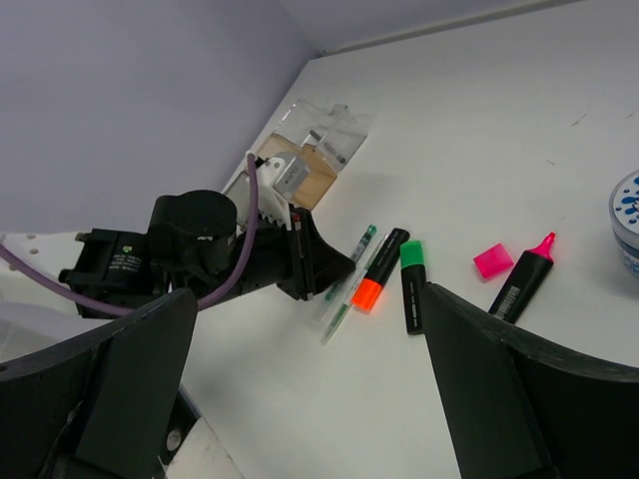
State how much farther from the camera pixel (32, 175) is than pixel (389, 249). Reply in plain English.
Answer: Just about 8.6 in.
State how much farther from the camera pixel (228, 374) is than pixel (401, 431). Reply in plain English.
Answer: Just about 7.6 in.
State how much farther from the camera pixel (363, 416) is than pixel (107, 350). Reply in plain English.
Answer: Just about 11.8 in.
How far does the camera sit from pixel (363, 121)? Reply in plain English.
Answer: Estimated at 25.5 in.
Judging from the image, how far is pixel (32, 175) from pixel (401, 431)? Reply in plain English.
Answer: It comes to 28.3 in.
Between pixel (363, 416) and pixel (228, 374), what's the distance? Reply in plain English.
Answer: Roughly 9.4 in.
